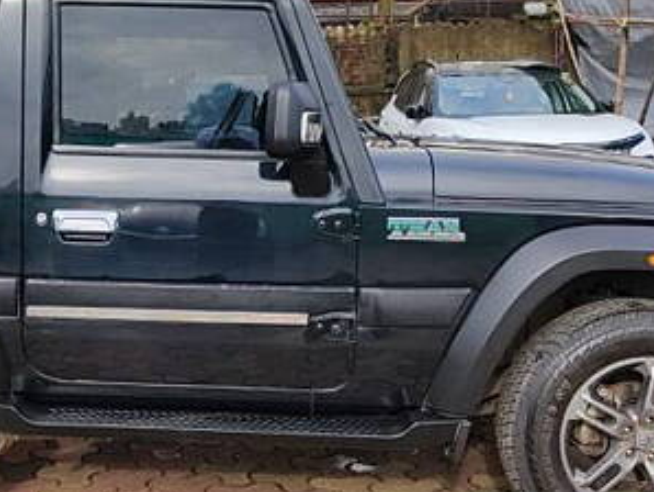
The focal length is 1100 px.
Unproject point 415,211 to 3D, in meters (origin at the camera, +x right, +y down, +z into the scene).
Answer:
(0.28, -0.11, 3.58)

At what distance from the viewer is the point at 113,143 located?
3532mm

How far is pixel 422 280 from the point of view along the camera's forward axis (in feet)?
11.8

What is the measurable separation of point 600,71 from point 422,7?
4524 millimetres

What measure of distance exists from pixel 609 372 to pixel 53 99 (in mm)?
1978

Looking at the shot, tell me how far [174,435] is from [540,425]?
117cm

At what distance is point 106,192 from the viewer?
136 inches

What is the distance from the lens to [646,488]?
376 centimetres

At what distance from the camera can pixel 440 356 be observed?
363 cm

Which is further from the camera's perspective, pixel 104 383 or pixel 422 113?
pixel 422 113

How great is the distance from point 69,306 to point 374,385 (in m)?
1.02

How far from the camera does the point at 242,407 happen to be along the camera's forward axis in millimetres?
3670

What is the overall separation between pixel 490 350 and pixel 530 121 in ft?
20.2

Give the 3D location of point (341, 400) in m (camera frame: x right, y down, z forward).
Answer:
(0.04, 0.51, 3.67)

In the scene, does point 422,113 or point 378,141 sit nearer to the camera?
point 378,141

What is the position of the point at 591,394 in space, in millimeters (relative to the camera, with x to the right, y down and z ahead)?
(833, 470, 3672)

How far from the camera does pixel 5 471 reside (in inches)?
170

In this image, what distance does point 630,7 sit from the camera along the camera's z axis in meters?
12.0

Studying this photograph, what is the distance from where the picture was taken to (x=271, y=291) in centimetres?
353

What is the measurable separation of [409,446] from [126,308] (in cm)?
102
